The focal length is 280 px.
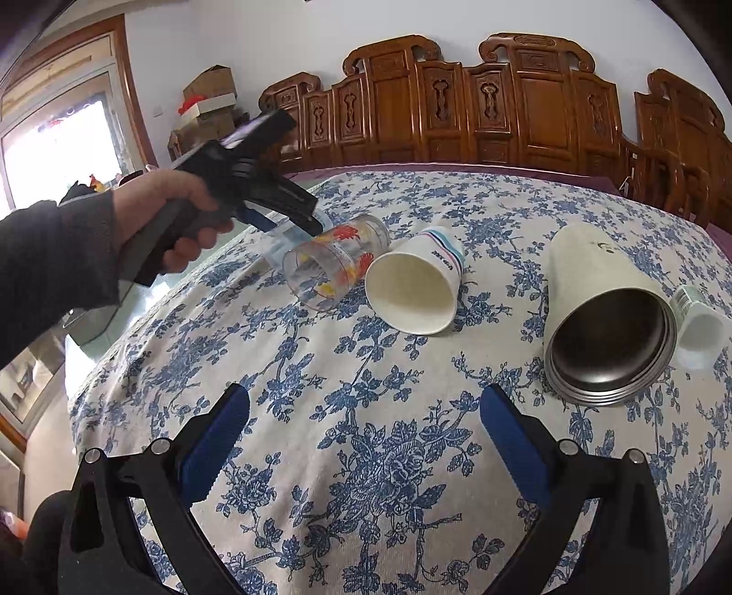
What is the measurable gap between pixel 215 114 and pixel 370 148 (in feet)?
3.800

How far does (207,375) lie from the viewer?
8.96 inches

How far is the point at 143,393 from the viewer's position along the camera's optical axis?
0.220 metres

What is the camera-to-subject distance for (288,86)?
127.1cm

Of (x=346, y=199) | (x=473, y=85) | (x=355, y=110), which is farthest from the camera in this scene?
(x=355, y=110)

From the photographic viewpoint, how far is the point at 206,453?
72mm

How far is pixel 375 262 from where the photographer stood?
0.656 ft

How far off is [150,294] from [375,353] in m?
0.453

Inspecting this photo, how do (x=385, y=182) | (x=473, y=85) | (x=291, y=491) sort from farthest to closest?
(x=473, y=85) > (x=385, y=182) > (x=291, y=491)

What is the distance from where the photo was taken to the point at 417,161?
1.159m

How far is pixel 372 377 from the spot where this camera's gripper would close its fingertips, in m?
0.067

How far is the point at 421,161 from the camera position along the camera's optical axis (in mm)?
1150

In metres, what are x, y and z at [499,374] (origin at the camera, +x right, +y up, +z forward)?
(0.093, -0.045, 0.175)

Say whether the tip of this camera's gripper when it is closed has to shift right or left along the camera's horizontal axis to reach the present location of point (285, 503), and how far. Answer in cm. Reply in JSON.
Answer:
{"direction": "left", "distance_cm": 4.8}

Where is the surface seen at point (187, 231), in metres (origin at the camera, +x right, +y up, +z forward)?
(-0.151, 0.065, 0.200)

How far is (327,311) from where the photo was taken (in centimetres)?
26.3

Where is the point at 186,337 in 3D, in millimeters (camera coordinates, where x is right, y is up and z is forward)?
(-207, -33, 280)

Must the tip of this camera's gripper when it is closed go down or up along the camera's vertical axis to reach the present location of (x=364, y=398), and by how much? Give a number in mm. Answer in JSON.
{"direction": "down", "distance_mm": 24}

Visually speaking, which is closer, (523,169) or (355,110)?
(523,169)

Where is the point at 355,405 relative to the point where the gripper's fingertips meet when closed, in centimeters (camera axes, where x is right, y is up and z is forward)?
(-0.7, -2.7, 5.0)

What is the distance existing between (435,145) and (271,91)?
45.75 inches

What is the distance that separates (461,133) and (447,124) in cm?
7.5

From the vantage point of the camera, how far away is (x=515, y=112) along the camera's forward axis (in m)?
0.825

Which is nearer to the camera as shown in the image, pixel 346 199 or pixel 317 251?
pixel 317 251

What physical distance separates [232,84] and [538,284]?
2.313 m

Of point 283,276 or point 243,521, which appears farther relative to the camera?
point 283,276

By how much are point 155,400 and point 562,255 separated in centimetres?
37.6
